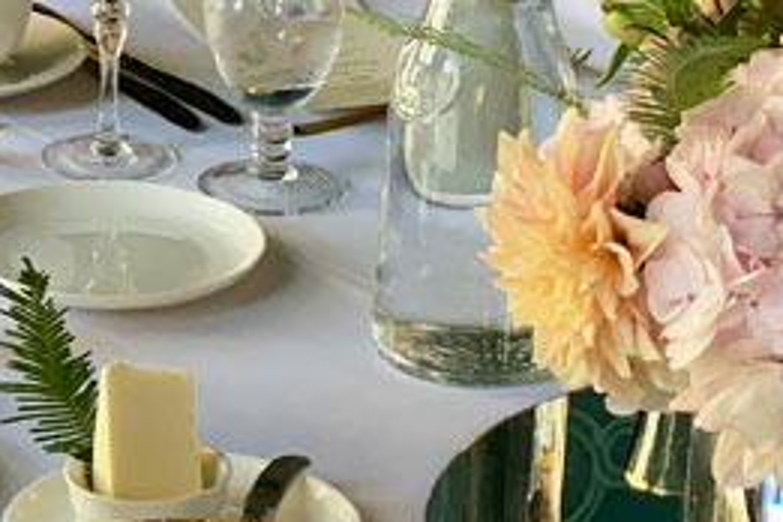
- How far away does pixel (706, 187) sit from the point where this was shot? Give it in metres. Answer in JSON.
- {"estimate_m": 1.82}
- camera to the butter pat at (145, 433) distance pls
Give it in metres. Answer in JSON.
- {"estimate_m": 2.03}
- distance from camera to the green fern sprig at (46, 370)? Give it in metres. Answer in JSON.
- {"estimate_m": 2.12}
- Quick one: depth of pixel (394, 469)? Give it in metres. Answer in JSON.
- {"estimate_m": 2.20}
- I want to know how far pixel (487, 469) is from the camera. Give it in metres. Answer in JSON.
- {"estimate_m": 2.22}
- quick q: pixel (364, 439) under 0.9 m from the cam? Answer in JSON.
- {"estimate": false}
